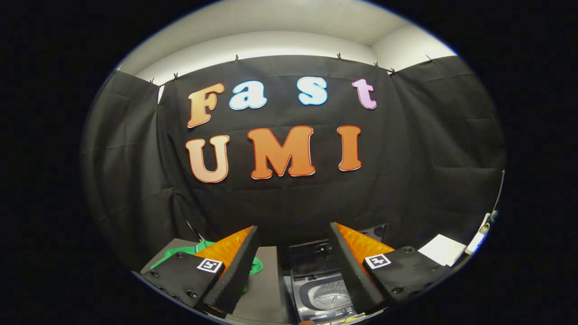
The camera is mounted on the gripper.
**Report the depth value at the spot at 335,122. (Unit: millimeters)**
876 mm.

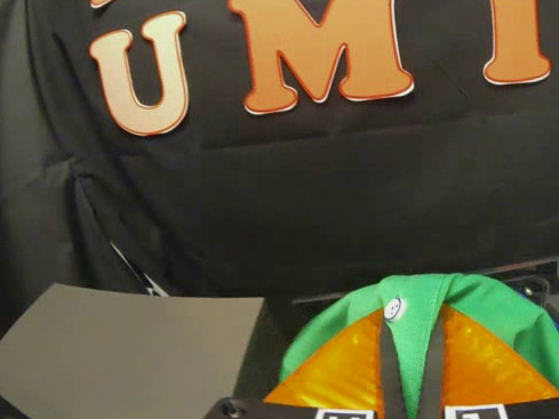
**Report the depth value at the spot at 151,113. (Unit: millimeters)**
936 mm.

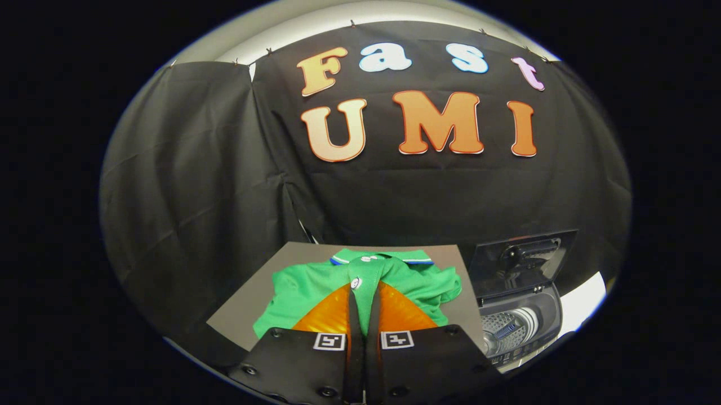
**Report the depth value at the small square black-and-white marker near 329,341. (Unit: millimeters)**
59 mm.

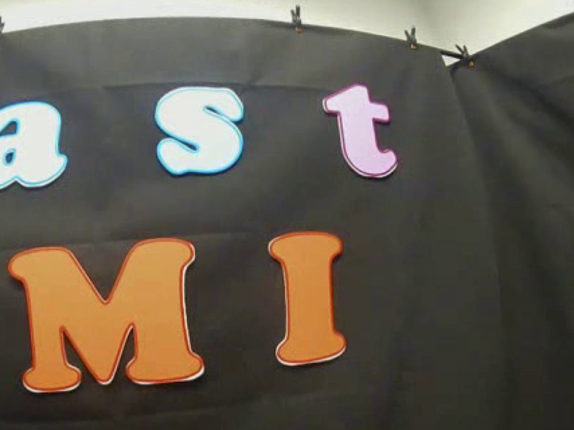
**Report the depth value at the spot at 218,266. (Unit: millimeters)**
913 mm.

